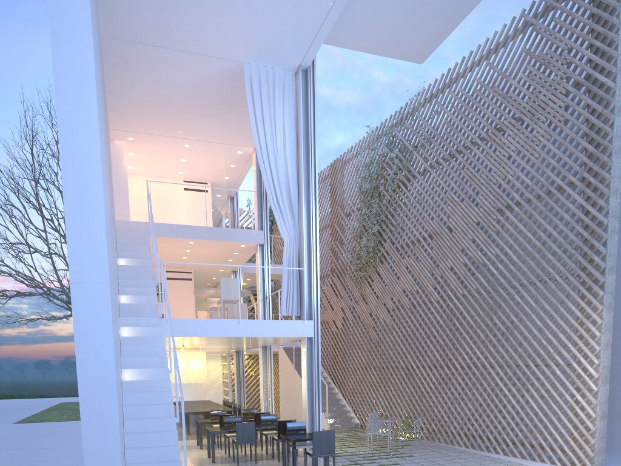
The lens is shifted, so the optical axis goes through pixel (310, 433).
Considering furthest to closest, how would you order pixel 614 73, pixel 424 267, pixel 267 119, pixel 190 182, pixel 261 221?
pixel 190 182 > pixel 261 221 > pixel 424 267 > pixel 267 119 > pixel 614 73

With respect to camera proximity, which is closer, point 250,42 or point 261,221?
point 250,42

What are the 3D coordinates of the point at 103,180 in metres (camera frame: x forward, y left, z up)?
(2.72, 1.13, 1.38)

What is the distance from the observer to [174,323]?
15.0 feet

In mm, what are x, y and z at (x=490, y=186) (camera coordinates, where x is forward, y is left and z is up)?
(5028, -1818, 2489)

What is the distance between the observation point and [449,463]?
4.70m

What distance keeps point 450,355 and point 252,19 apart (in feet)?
11.9

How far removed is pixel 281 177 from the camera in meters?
4.82

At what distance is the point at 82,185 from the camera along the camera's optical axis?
2545 mm

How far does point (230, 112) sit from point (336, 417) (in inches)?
162

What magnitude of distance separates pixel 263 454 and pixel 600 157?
398 centimetres

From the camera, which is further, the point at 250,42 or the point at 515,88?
the point at 515,88

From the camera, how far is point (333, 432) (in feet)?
13.3

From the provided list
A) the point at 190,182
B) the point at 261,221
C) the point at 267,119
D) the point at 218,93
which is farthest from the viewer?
the point at 190,182

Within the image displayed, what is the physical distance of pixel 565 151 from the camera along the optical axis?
4327 mm

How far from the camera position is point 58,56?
2448mm

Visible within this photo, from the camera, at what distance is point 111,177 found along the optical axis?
198 inches

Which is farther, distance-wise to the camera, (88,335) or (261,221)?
(261,221)

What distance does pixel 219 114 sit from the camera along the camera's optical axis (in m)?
5.54

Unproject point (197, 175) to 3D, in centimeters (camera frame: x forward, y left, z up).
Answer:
(726, 164, 376)

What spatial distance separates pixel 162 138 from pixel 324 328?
369 cm

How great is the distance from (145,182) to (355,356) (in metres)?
3.98

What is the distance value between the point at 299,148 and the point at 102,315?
3.20m
